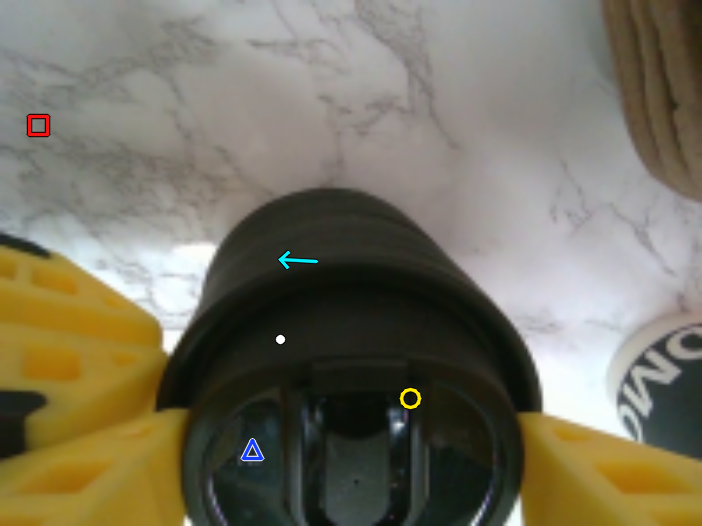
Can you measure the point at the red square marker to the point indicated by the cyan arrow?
119 millimeters.
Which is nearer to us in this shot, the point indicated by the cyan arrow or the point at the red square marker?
The point indicated by the cyan arrow.
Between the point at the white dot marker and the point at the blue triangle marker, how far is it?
23 millimeters.
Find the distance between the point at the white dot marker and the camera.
79 millimeters.
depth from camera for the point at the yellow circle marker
78 millimeters.
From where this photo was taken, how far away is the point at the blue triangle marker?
83 millimeters.
